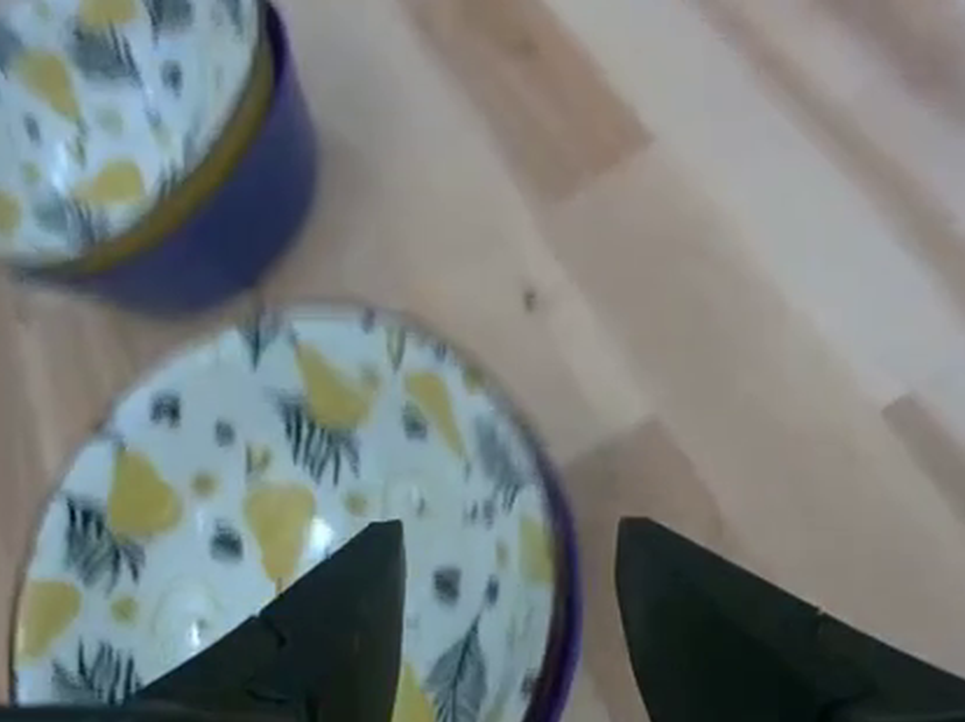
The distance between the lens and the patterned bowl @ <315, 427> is 190 mm.
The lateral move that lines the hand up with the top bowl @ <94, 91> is 136 mm left.
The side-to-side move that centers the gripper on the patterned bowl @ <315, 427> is 44 mm left.
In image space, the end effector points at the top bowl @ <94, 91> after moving up.
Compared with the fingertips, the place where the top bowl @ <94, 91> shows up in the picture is higher.
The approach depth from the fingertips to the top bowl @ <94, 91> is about 192 mm.
